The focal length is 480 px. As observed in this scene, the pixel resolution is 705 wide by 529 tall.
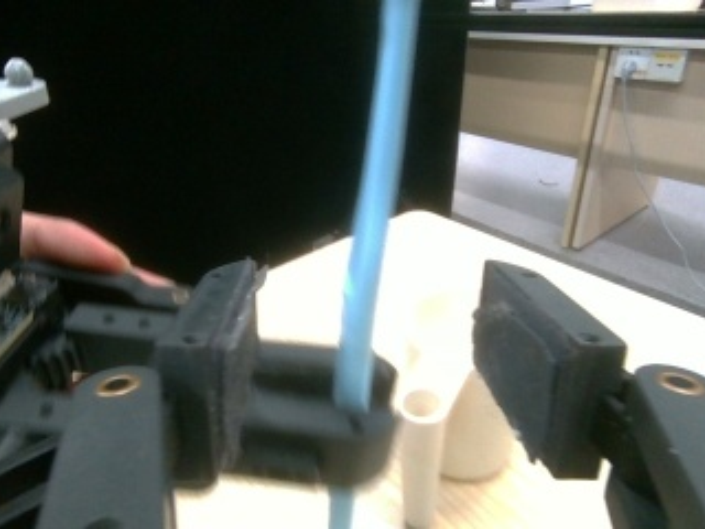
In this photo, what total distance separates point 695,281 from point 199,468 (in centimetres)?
190.7

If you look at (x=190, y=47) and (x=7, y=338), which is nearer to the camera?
(x=7, y=338)

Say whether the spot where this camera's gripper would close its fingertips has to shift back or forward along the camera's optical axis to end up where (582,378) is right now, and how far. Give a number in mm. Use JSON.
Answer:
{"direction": "back", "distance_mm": 43}

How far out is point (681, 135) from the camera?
1420 mm

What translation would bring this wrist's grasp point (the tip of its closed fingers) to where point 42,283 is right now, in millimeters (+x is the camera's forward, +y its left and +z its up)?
(21, 93, 3)

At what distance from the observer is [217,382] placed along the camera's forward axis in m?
0.07

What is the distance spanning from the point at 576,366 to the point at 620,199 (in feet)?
6.71

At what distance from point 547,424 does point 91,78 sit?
797mm

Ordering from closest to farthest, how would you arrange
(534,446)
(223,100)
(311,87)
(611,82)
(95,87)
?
(534,446) → (95,87) → (223,100) → (311,87) → (611,82)

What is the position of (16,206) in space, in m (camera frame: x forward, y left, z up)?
(0.129, 0.095, 0.017)

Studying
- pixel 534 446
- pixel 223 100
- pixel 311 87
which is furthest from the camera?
pixel 311 87

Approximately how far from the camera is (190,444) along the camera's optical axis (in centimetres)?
7.5

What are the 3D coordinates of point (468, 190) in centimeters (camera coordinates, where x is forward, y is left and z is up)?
(230.4, -54.4, 35.0)

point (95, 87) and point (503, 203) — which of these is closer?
point (95, 87)

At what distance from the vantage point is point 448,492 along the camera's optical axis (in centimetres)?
28.7

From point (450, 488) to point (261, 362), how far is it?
0.709 feet

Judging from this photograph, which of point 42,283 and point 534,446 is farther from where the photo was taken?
point 42,283

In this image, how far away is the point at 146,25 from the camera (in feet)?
2.32

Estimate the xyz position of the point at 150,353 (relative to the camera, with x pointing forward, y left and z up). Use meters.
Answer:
(0.134, 0.058, -0.026)

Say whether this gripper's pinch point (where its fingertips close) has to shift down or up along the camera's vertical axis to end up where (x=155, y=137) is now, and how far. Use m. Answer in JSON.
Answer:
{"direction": "up", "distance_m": 0.220}

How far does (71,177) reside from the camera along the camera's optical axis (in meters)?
0.71

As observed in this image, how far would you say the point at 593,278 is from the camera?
47.7 centimetres

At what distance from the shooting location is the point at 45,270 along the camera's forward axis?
0.14 meters

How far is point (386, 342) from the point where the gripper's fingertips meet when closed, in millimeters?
304

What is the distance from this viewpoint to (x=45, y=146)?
2.211 feet

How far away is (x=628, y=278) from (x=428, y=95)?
37.96 inches
